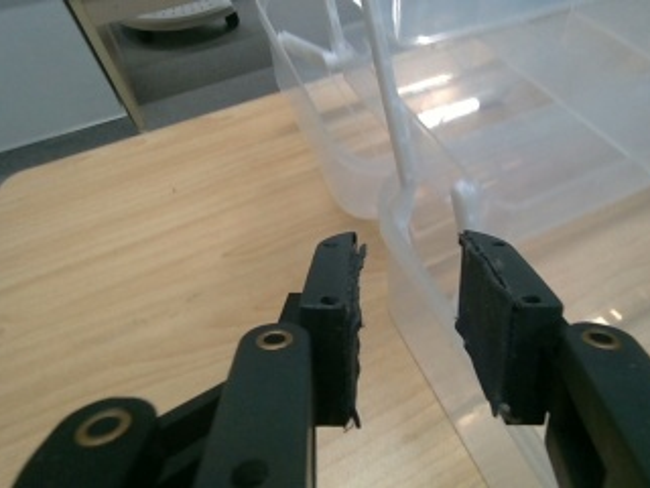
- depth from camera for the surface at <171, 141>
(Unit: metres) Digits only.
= 0.436
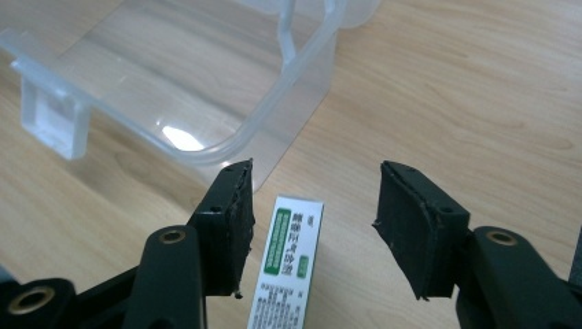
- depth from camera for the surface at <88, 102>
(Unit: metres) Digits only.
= 0.208
